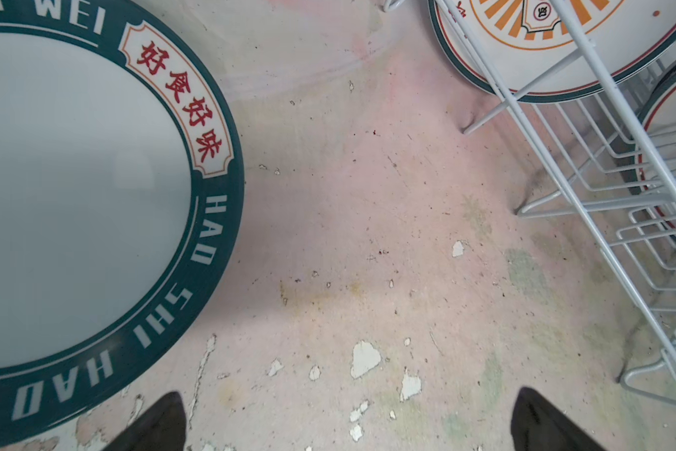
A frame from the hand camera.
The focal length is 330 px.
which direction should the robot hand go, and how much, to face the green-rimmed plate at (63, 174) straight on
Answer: 14.7 cm to the left, 2.5 cm up
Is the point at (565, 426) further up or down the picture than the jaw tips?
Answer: Down
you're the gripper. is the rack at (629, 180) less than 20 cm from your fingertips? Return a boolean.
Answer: False
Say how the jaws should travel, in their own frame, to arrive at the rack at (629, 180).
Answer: 28.4 cm to the right, 3.5 cm down, 24.4 cm forward
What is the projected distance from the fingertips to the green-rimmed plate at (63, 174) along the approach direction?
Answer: 10.7 cm
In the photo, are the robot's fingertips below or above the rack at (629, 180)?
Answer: Below
